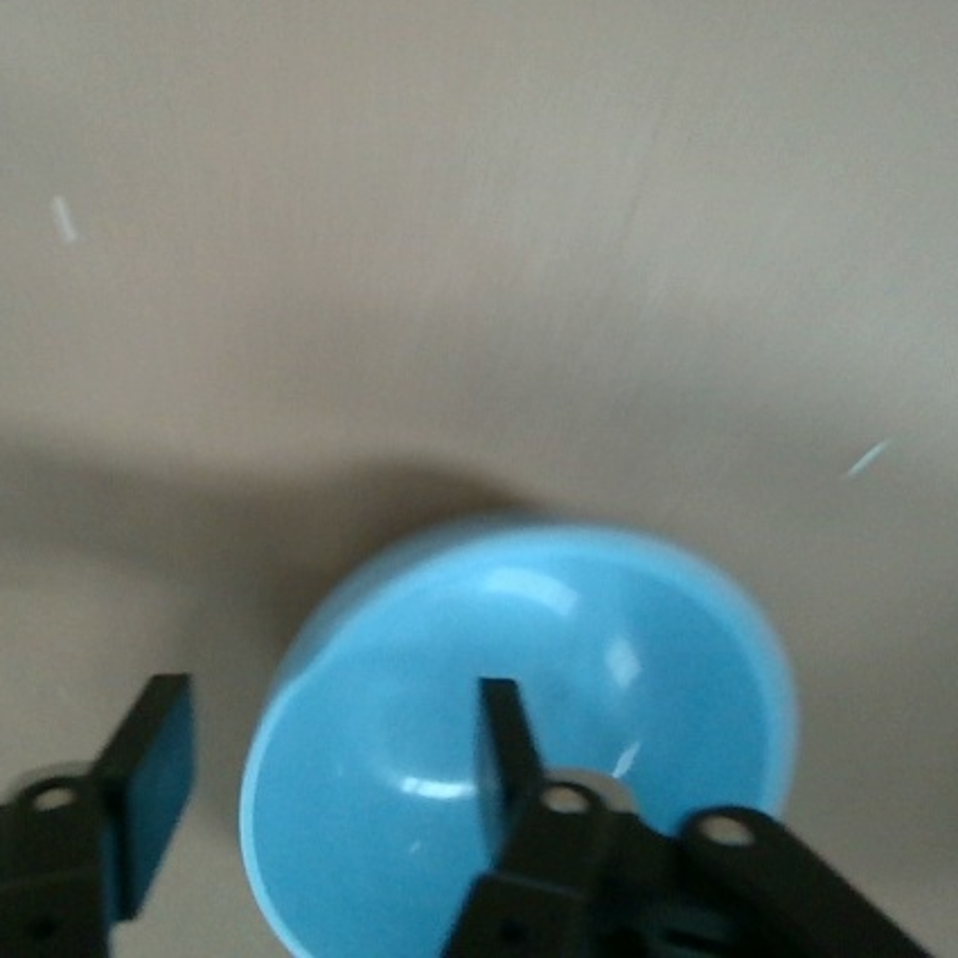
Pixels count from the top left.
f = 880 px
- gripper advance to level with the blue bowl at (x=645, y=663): 5.7 cm
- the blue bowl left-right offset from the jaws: 7.6 cm right
